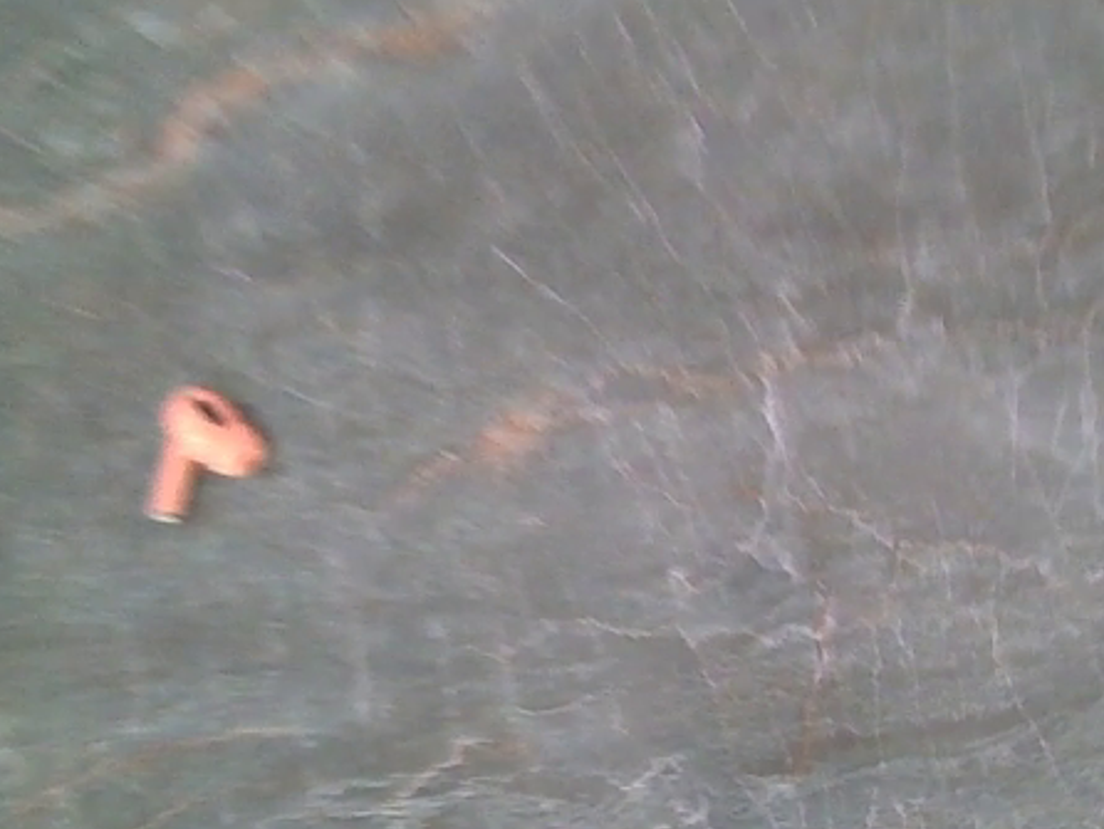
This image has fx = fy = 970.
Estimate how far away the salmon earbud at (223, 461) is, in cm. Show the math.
Real span ~ 2.4 cm
Edges: (162, 451), (260, 467)
Span in pixels = sqrt((260 - 162)**2 + (467 - 451)**2) = 99 px
Depth = focal length * real span / span in pixels = 970 * 2.4 / 99 = 23.5 cm
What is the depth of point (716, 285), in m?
0.22
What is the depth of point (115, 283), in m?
0.24
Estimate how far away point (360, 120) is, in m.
0.23
